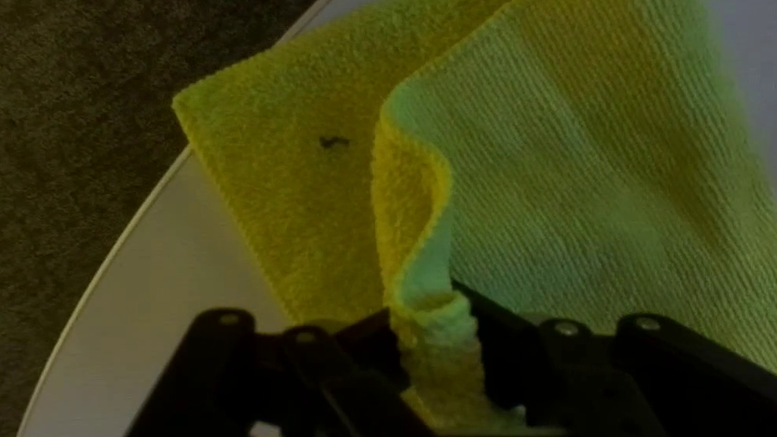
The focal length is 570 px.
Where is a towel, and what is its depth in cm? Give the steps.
Position in the image: (489, 137)
Edge pixels: (284, 307), (749, 140)
Span in the image = sqrt((749 - 284)**2 + (307 - 140)**2) = 494 px
Actual span ~ 15.9 cm
Distance from the camera = focal length * actual span / span in the image = 570 * 15.9 / 494 = 18.3 cm
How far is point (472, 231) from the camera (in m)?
0.184
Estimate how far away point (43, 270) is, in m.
1.155
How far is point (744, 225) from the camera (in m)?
0.172
